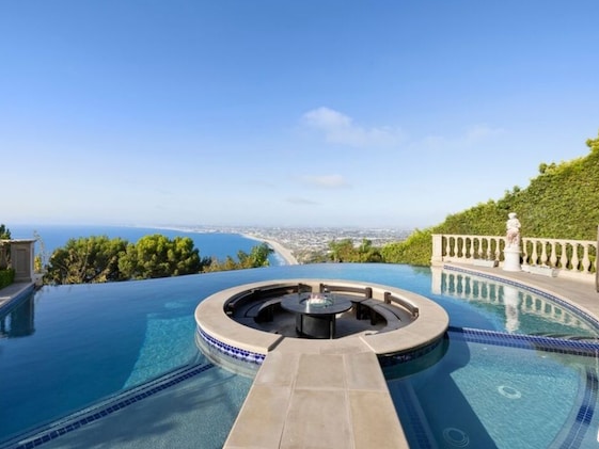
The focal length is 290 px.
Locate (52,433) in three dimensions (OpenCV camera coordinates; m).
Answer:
(-2.71, 2.31, 3.27)

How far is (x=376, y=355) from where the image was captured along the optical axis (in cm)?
419

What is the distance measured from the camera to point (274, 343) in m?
4.52

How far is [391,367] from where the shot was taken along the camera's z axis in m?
4.46

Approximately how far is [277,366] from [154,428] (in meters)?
1.46

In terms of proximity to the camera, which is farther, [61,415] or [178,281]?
[178,281]

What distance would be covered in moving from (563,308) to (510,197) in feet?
28.2

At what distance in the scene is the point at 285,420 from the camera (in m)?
2.64

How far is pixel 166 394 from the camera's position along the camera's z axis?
3.93 meters

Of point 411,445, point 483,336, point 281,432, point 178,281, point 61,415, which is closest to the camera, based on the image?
point 281,432

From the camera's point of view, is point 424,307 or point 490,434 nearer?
point 490,434

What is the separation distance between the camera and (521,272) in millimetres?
11391

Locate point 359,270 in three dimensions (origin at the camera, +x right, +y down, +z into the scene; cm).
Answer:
(297, 230, 1434)

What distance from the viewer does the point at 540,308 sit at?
25.5ft

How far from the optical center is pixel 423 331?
16.6ft

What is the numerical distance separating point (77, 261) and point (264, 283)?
19038mm

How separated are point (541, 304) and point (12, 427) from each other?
1126 cm

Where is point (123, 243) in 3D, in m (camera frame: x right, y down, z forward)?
(-14.67, 1.65, 24.70)

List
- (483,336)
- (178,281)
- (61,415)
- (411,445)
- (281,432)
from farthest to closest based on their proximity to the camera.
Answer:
(178,281)
(483,336)
(61,415)
(411,445)
(281,432)

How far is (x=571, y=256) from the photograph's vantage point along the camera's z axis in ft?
35.5

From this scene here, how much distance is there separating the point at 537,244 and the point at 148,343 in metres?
16.1

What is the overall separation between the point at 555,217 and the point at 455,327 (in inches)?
416

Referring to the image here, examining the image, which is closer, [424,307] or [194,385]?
[194,385]
